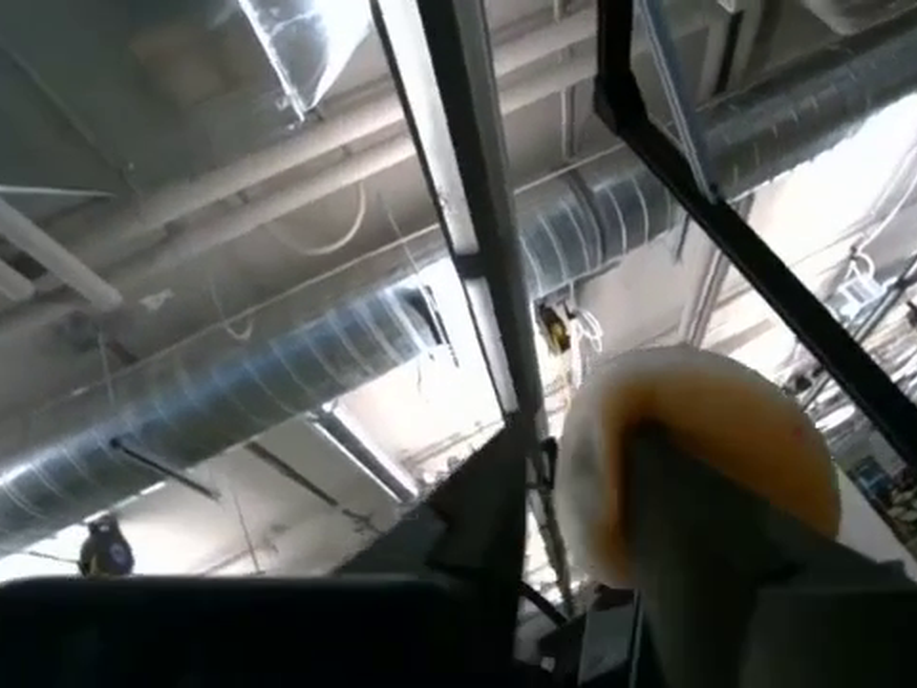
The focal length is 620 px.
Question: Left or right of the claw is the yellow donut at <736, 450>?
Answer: right

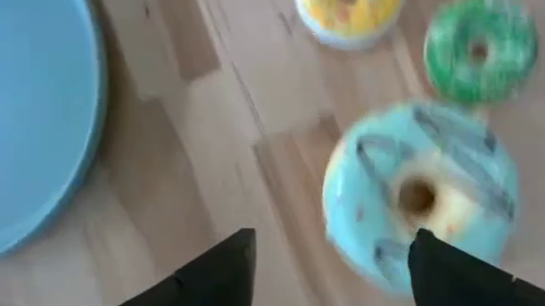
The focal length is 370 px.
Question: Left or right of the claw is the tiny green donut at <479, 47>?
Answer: right

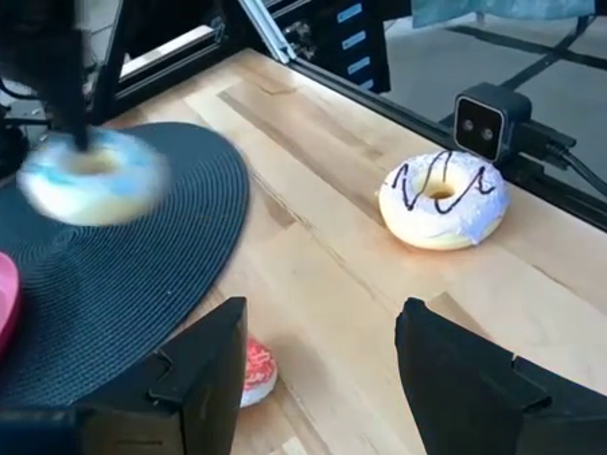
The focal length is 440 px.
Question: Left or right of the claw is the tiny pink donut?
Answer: left

